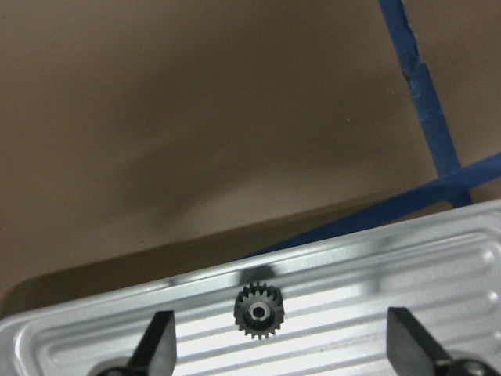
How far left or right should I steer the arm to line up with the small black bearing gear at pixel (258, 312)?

0.009 m to the left

